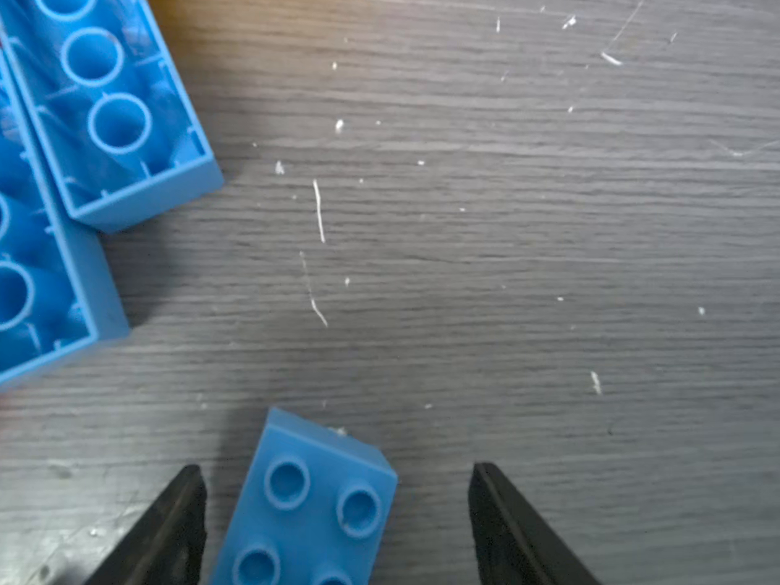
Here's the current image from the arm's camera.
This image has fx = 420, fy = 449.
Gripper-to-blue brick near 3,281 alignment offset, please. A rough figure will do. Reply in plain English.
Pointing the fingers straight at the blue brick near 3,281 calls for a shift of 7 centimetres to the left and 4 centimetres up.
